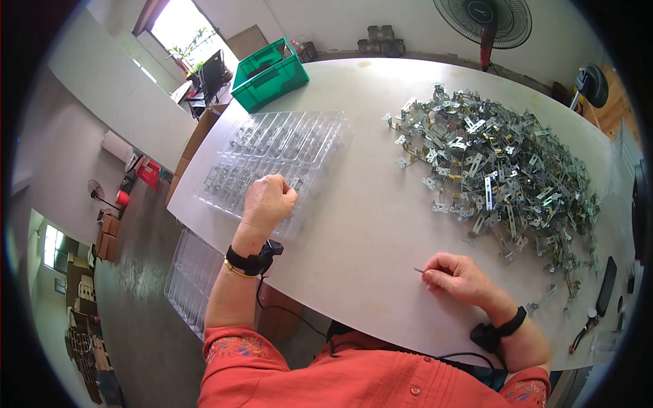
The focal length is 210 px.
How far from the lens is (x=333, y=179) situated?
20.27 inches

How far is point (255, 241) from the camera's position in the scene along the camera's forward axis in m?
0.304

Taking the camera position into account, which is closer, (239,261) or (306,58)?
(239,261)

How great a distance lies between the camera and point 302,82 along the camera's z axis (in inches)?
28.76

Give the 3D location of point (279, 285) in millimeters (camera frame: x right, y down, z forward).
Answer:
(-118, 172, 457)

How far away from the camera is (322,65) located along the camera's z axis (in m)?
0.776

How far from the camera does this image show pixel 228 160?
24.06 inches

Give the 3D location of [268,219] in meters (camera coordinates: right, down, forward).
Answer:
(-0.096, 0.012, 0.317)

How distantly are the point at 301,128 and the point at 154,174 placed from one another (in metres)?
3.680

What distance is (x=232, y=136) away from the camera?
0.655 metres

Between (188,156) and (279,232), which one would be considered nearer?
(279,232)

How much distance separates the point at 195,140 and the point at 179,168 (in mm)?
297

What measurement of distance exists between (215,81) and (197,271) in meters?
2.626

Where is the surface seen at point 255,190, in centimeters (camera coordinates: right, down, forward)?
(-12.4, -3.6, 33.5)

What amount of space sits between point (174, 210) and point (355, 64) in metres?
1.001

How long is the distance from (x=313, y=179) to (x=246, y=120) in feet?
1.424

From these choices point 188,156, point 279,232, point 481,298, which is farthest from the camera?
point 188,156

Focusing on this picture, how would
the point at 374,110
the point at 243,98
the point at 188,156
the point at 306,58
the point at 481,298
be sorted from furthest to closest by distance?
the point at 306,58, the point at 188,156, the point at 243,98, the point at 374,110, the point at 481,298

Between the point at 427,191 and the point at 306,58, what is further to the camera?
the point at 306,58

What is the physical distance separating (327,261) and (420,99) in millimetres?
523

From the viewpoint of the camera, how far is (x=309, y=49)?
2227 millimetres

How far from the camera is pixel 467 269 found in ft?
0.899

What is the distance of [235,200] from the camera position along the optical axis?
52.4 centimetres
